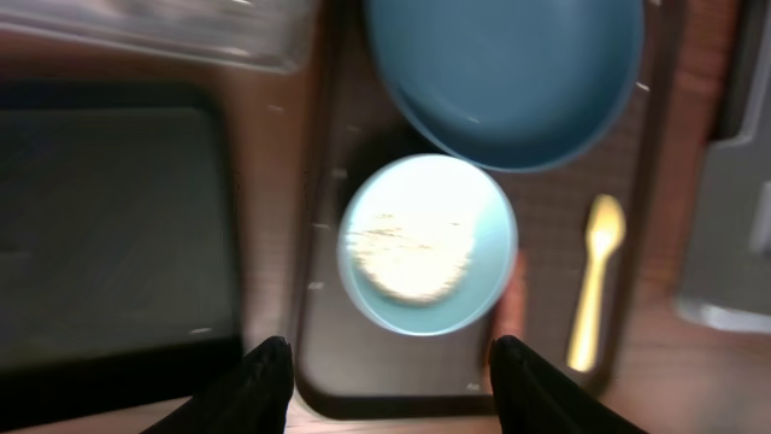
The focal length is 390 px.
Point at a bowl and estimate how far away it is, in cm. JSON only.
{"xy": [427, 182], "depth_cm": 28.1}
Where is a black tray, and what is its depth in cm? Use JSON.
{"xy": [122, 276], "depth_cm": 25.1}
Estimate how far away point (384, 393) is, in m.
0.309
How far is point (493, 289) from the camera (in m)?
0.274
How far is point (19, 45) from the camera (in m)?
0.225
